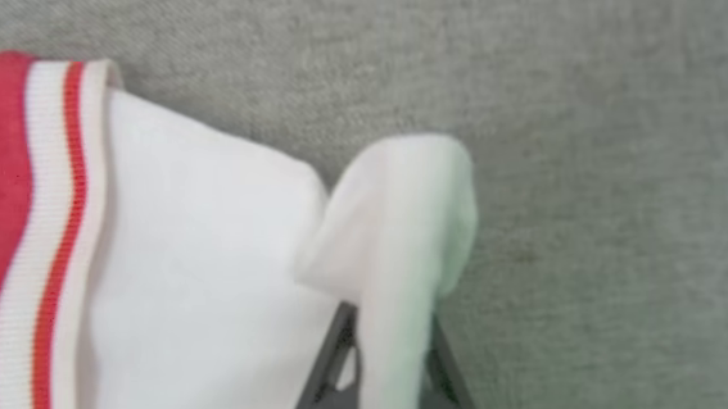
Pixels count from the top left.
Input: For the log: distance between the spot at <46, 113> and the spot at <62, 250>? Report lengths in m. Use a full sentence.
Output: The real-world distance between the spot at <46, 113> and the spot at <62, 250> is approximately 0.026 m.
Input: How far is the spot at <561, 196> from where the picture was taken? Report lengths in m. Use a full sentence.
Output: The image puts the spot at <561, 196> at a depth of 0.111 m.
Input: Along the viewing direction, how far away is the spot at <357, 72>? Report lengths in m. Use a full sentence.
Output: The range from the camera to the spot at <357, 72> is 0.118 m.
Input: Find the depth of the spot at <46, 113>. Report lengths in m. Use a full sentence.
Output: The distance from the camera to the spot at <46, 113> comes out to 0.119 m.
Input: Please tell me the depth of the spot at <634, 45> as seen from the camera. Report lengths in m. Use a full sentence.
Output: From where the picture was taken, the spot at <634, 45> is about 0.113 m away.
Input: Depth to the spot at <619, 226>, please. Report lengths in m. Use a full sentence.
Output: The distance from the camera to the spot at <619, 226> comes out to 0.109 m.
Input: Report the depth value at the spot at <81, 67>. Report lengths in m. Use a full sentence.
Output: The spot at <81, 67> has a depth from the camera of 0.120 m.
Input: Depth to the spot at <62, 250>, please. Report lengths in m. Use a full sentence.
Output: The z-distance from the camera to the spot at <62, 250> is 0.117 m.
